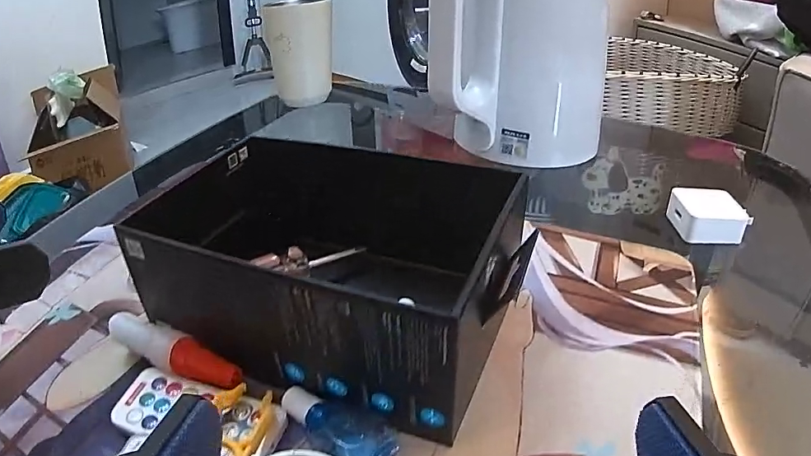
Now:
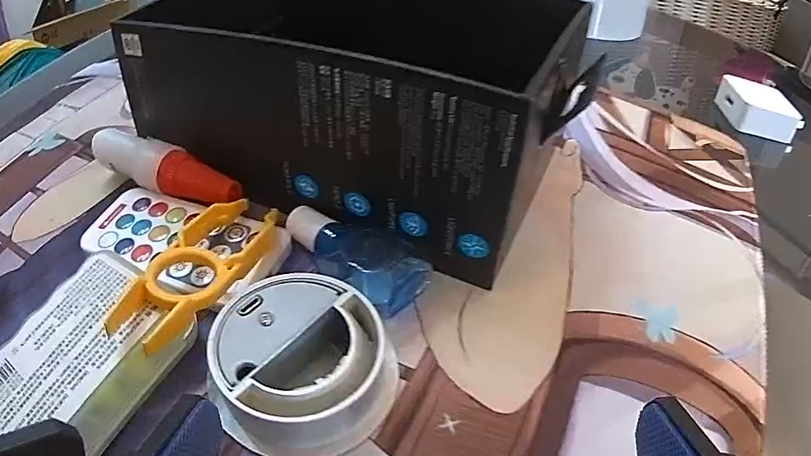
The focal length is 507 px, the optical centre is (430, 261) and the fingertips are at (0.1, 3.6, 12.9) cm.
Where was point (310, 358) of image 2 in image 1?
out of view
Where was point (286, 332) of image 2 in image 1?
out of view
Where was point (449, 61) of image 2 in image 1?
[405, 245]
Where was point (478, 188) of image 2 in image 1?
[427, 378]
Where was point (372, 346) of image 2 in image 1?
out of view
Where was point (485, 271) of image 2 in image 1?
[445, 434]
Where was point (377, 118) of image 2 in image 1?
[343, 327]
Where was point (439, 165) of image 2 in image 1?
[395, 362]
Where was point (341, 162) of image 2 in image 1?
[319, 356]
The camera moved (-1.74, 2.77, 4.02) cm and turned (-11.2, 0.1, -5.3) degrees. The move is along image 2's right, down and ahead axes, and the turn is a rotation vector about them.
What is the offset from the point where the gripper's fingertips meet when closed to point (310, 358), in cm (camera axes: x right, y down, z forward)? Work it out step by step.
In image 1: out of view, so can't triangulate
Depth ≈ 13.2 cm
Right of the camera = (x − centre x) × depth ÷ focal length = (310 − 430) × 13.2 ÷ 507 = -3.1 cm
Down from the camera = (y − centre y) × depth ÷ focal length = (358 − 261) × 13.2 ÷ 507 = 2.5 cm
From the fingertips = (right, down, depth) − fingertips = (-3.1, 2.5, 13.2) − (0.1, 3.6, 12.9) = (-3.2, -1.1, 0.3) cm
Would closing now pinch that exact spot? maybe
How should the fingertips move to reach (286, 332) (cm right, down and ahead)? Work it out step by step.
In image 1: out of view, so can't triangulate
Depth ≈ 13.7 cm
Right of the camera = (x − centre x) × depth ÷ focal length = (286 − 430) × 13.7 ÷ 507 = -3.9 cm
Down from the camera = (y − centre y) × depth ÷ focal length = (332 − 261) × 13.7 ÷ 507 = 1.9 cm
From the fingertips = (right, down, depth) − fingertips = (-3.9, 1.9, 13.7) − (0.1, 3.6, 12.9) = (-4.0, -1.7, 0.8) cm
Would closing now pinch that exact spot? maybe
